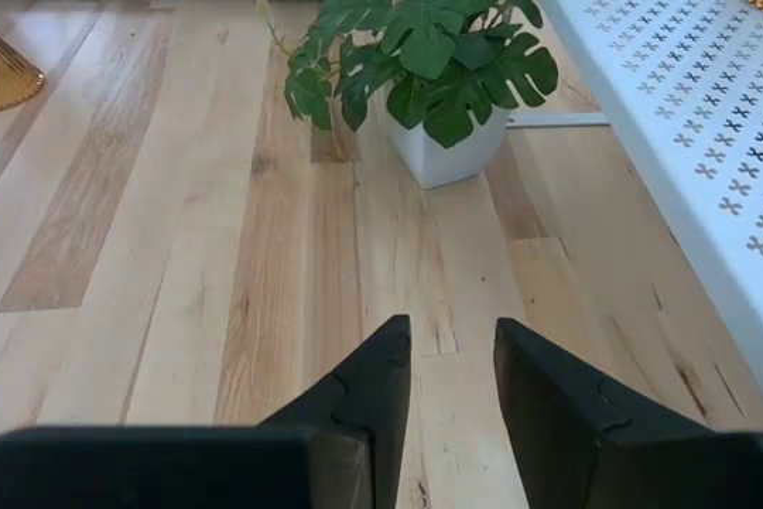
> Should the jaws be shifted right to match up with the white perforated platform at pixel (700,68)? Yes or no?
Yes.
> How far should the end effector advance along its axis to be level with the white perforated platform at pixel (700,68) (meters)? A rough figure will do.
0.11 m from the fingertips.
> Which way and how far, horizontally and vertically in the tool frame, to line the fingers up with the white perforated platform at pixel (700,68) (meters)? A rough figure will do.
You'd move 0.11 m to the right and 0.06 m up.
